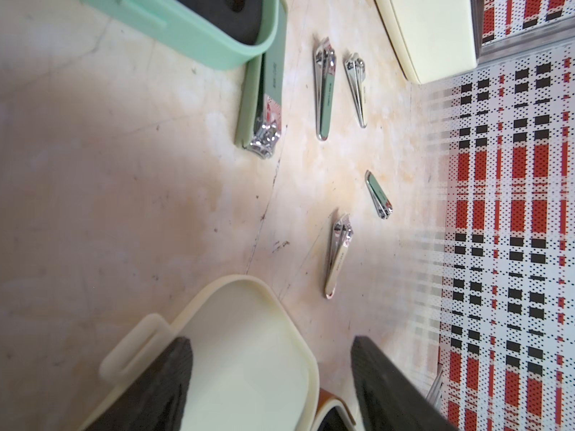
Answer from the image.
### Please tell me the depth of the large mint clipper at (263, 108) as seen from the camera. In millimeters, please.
About 110 millimeters from the camera.

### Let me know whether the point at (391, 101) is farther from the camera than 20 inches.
no

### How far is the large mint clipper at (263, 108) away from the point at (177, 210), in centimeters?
Close to 5.8 centimeters.

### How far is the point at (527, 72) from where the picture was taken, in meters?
It's roughly 0.611 meters from the lens.

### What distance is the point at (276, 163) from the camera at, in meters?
Roughly 0.136 meters from the viewpoint.

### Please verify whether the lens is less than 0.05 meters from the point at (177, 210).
no

